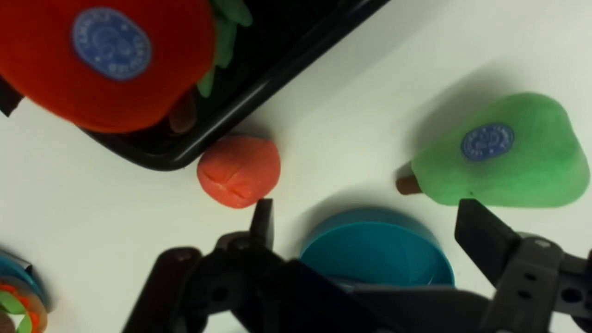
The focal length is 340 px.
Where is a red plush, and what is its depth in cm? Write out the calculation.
Location: (239, 168)
Endpoints: (197, 172), (280, 172)
Size in pixels = 280 - 197 = 83 px
Physical size ~ 5.1 cm
Depth = focal length * physical size / size in pixels = 340 * 5.1 / 83 = 20.9 cm
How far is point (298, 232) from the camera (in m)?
0.269
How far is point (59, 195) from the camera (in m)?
0.289
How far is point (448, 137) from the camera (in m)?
0.190
